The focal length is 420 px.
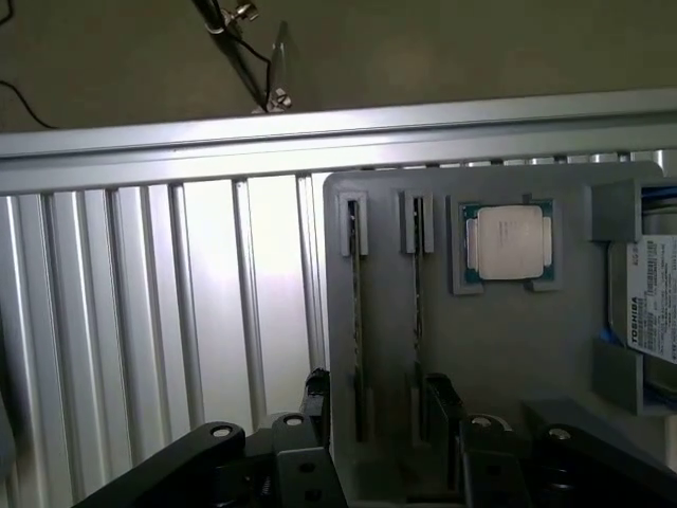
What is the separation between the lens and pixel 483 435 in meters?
0.097

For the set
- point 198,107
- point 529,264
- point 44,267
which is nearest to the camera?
point 529,264

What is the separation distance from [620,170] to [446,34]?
1.048 metres

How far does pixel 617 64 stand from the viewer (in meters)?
1.130

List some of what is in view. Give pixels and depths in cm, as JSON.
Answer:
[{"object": "ram", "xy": [358, 318], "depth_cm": 23.2}, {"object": "grey holder", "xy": [508, 349], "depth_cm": 25.1}]

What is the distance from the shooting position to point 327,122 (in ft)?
0.835

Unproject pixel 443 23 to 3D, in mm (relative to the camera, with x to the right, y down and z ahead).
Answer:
(289, -641, 1126)

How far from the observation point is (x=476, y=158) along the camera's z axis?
0.839ft

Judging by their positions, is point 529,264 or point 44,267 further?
point 44,267

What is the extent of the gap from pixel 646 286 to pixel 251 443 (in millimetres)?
214

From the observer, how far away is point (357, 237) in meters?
0.224

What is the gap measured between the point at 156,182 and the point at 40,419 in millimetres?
167

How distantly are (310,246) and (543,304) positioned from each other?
14.6 centimetres

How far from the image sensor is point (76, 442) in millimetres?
261

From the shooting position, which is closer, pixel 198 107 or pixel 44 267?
pixel 44 267

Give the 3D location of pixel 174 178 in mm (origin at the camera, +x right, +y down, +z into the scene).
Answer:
(-100, -49, 254)

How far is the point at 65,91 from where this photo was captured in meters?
1.105

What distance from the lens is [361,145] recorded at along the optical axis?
0.256m
